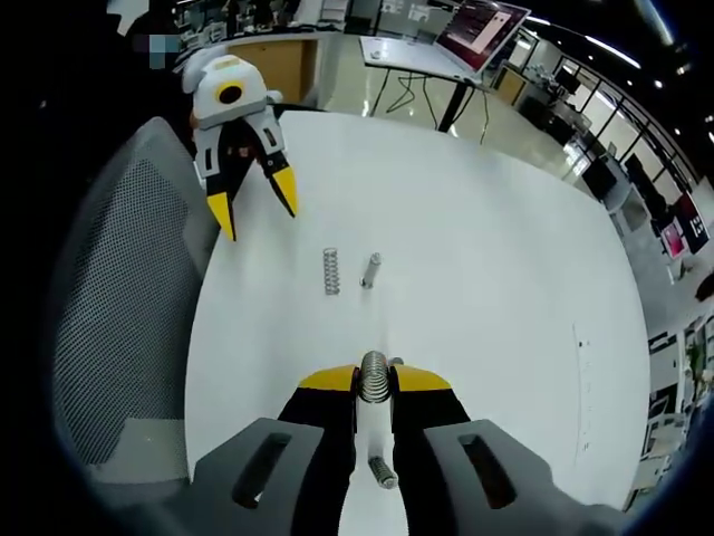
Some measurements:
the surface at (x=514, y=273) depth: 0.319 m
distance camera to the surface at (x=565, y=211): 0.450 m
camera-to-surface at (x=199, y=422) distance: 0.160 m
more remote of the surface at (x=317, y=164) and the surface at (x=228, y=273): the surface at (x=317, y=164)
